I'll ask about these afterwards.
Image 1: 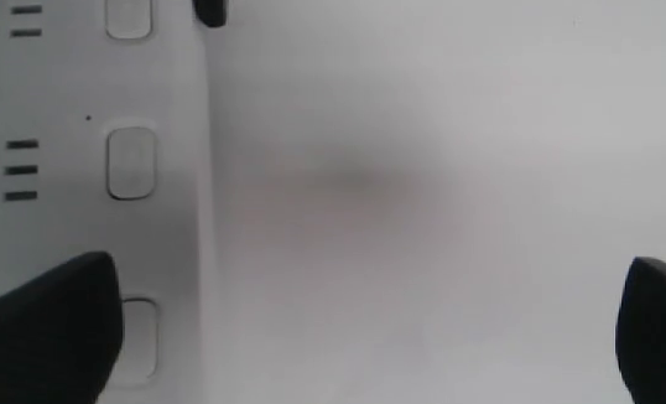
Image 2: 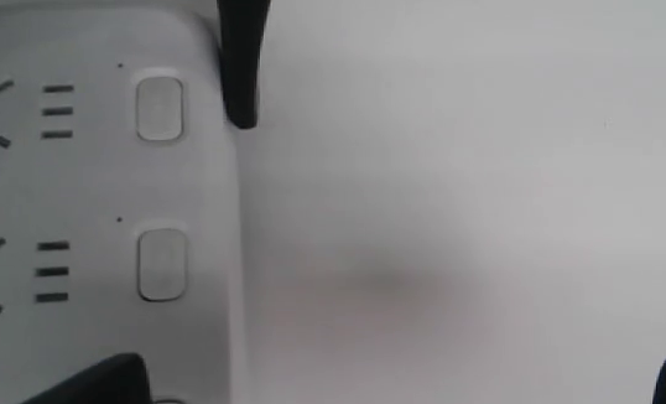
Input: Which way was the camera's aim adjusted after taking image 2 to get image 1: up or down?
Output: Down.
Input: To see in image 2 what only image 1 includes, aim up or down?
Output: Down.
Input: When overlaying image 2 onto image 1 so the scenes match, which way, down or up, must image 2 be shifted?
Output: Up.
